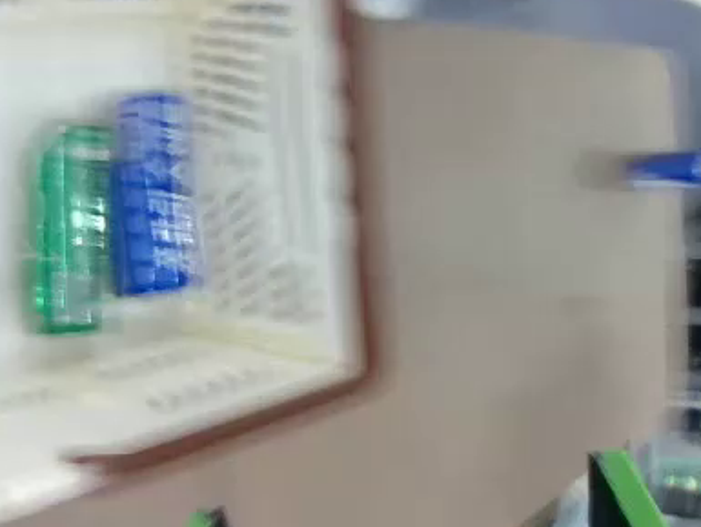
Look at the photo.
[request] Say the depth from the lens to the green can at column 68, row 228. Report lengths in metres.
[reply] 0.400
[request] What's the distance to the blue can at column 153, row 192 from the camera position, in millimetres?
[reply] 420
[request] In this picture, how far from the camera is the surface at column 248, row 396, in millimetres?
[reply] 312
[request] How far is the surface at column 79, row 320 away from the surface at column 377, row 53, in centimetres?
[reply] 36.6
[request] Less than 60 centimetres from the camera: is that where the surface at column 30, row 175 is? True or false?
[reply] true
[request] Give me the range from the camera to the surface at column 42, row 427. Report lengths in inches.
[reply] 11.8
